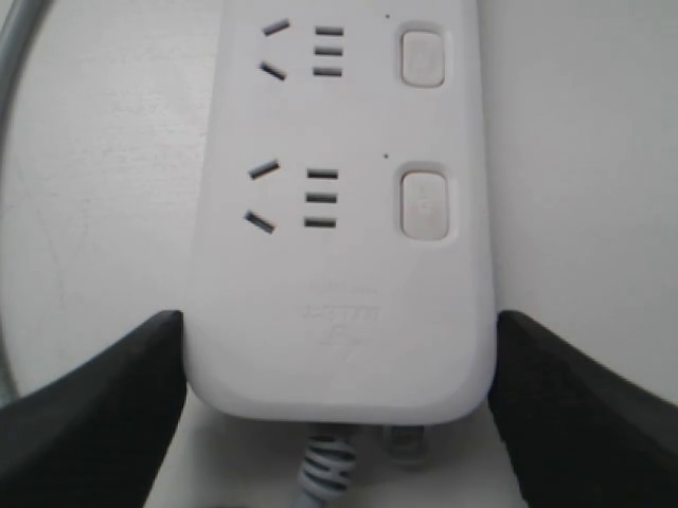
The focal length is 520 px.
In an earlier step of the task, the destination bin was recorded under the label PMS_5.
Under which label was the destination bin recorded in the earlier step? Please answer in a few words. The label PMS_5
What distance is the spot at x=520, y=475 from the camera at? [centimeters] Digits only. 7.0
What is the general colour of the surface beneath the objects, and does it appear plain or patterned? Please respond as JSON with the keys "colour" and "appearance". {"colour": "white", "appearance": "plain"}
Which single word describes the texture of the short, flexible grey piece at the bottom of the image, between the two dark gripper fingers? Ribbed
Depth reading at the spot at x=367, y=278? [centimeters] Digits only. 11.5
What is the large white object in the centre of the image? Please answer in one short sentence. It is a power strip.
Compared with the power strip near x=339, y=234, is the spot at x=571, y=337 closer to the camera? No
